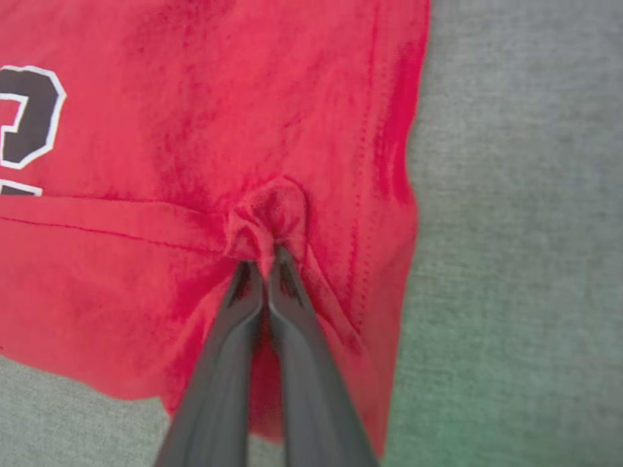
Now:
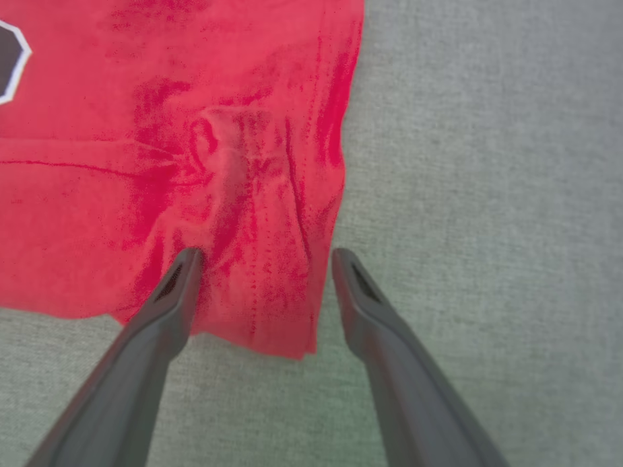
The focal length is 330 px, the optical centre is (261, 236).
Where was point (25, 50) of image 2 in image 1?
[60, 95]
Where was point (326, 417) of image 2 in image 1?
out of view
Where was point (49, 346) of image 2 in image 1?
[99, 400]
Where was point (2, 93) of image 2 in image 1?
[43, 143]
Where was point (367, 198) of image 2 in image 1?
[456, 233]
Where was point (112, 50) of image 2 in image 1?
[133, 80]
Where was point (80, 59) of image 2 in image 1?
[104, 95]
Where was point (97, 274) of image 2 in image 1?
[134, 331]
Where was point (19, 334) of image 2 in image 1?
[74, 386]
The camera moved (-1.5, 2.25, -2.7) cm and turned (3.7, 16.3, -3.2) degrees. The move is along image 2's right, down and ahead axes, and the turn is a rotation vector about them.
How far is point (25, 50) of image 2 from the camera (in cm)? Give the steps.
Same point in image 1: (60, 95)
Lens distortion: too large to triangulate
Estimated depth ≈ 13.3 cm
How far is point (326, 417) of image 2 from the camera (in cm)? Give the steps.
Same point in image 1: out of view, so can't triangulate
Estimated depth ≈ 11.7 cm
